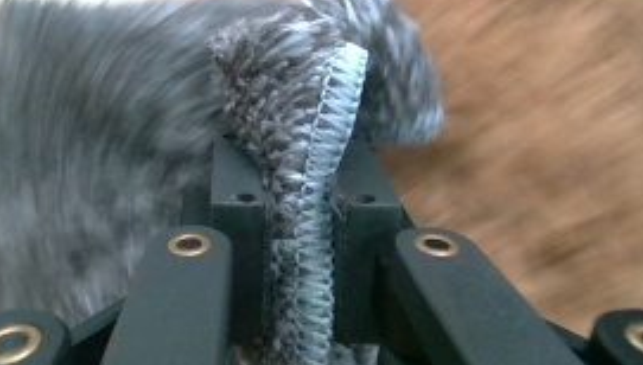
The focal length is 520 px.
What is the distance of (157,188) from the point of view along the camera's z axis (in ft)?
0.41

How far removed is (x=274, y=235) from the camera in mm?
89

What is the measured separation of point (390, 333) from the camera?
0.08 meters

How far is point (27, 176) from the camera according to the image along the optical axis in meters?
0.13

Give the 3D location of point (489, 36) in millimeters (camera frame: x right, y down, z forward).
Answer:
(47, -41, 152)

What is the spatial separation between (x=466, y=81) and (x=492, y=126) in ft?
0.05

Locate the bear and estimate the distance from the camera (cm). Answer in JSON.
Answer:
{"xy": [580, 105], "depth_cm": 15.1}

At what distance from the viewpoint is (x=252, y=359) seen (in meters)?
0.09

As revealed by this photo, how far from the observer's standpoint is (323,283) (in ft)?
0.29

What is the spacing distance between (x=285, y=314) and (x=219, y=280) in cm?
2.2

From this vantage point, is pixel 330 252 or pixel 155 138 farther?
pixel 155 138

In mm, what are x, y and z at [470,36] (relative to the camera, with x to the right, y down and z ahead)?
(42, -41, 152)

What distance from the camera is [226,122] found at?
0.12m

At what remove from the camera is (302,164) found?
0.09m

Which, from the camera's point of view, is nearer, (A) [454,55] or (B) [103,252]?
(B) [103,252]

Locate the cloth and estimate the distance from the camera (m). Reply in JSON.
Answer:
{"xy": [69, 129], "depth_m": 0.129}

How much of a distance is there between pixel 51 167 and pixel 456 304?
11.0 cm

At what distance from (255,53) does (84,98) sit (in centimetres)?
5.5

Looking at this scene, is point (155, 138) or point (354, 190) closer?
point (354, 190)
